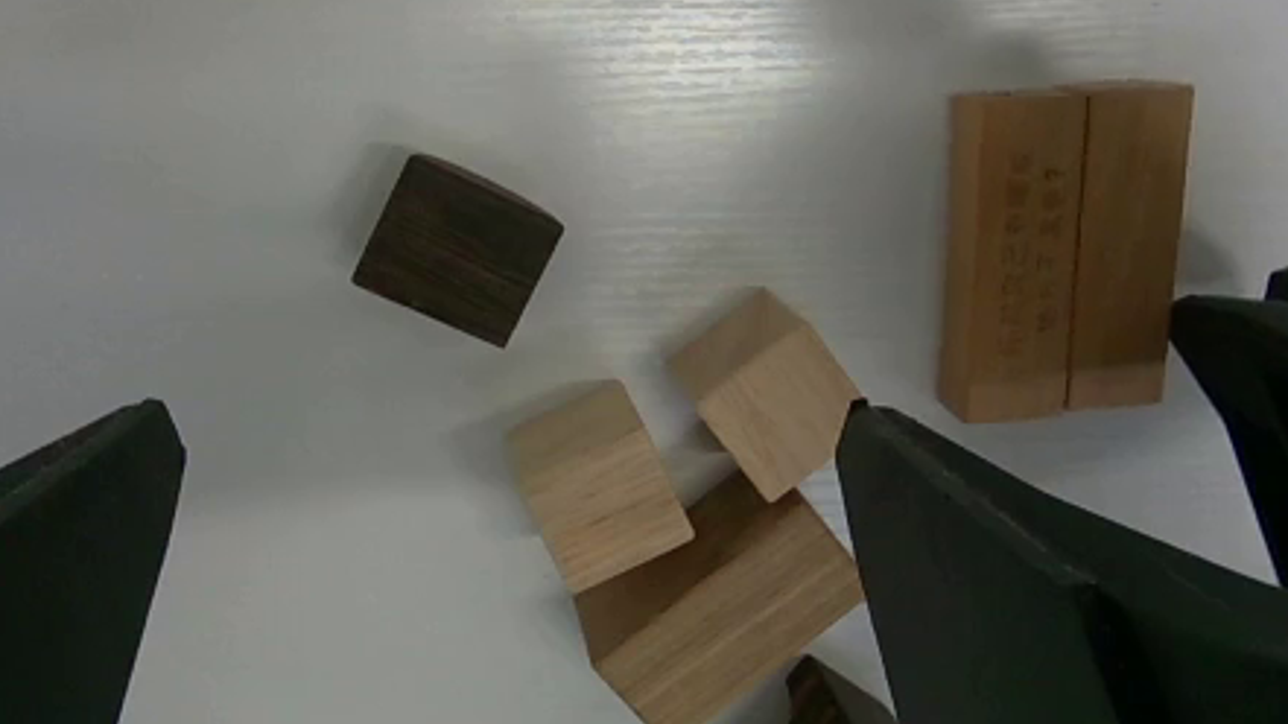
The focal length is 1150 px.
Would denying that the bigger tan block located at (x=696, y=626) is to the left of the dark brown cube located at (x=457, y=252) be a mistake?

no

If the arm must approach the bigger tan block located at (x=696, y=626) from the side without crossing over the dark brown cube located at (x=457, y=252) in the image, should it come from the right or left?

right

